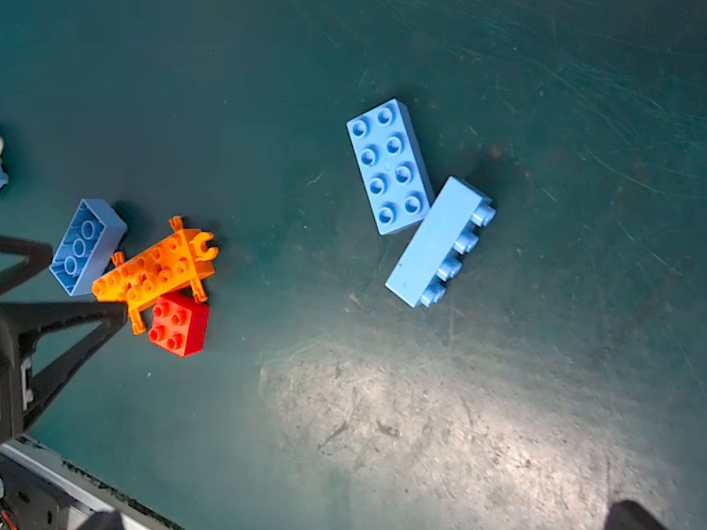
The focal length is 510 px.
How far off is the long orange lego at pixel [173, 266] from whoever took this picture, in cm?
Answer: About 35.0 centimeters
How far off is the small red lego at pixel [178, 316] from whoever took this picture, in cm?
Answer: About 34.6 centimeters
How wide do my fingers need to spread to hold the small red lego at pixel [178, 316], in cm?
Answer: About 3.9 centimeters
